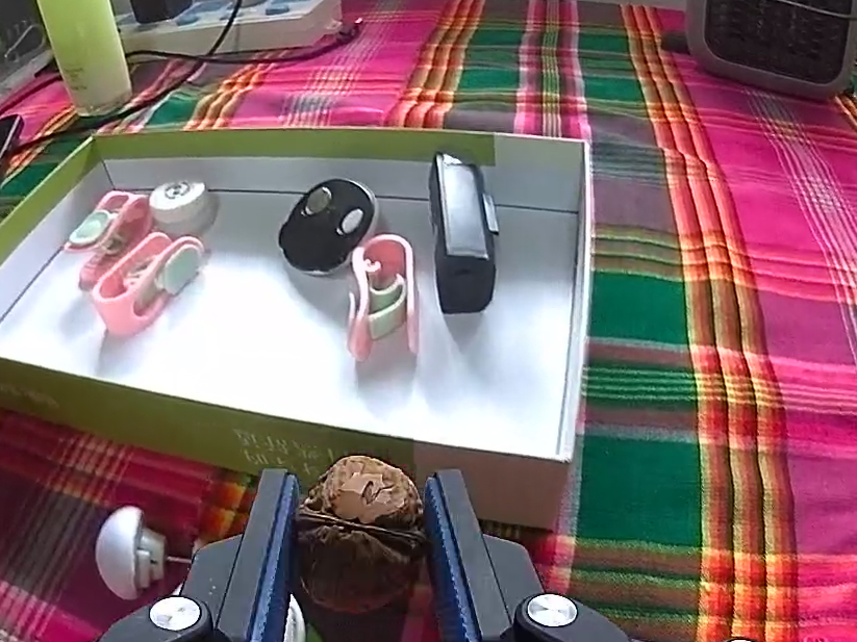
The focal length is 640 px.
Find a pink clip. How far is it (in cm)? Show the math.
Location: (384, 267)
Edges: (352, 297), (416, 297)
Apparent span = 416 - 352 = 64 px
Real span: about 2.2 cm
Distance from the camera = focal length * real span / apparent span = 640 * 2.2 / 64 = 22.0 cm
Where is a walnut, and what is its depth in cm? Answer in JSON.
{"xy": [360, 540], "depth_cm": 10.2}
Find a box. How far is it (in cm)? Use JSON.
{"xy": [245, 376], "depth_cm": 21.9}
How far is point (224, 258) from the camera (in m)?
0.27
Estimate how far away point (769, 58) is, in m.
0.30
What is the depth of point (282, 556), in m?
0.10
